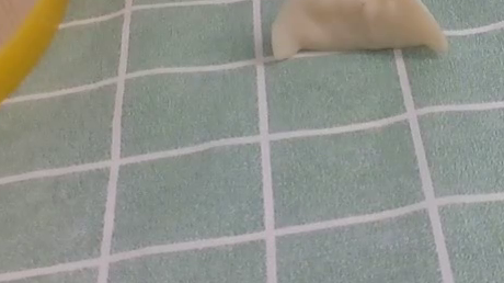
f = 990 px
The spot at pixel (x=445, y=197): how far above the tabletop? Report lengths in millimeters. 0
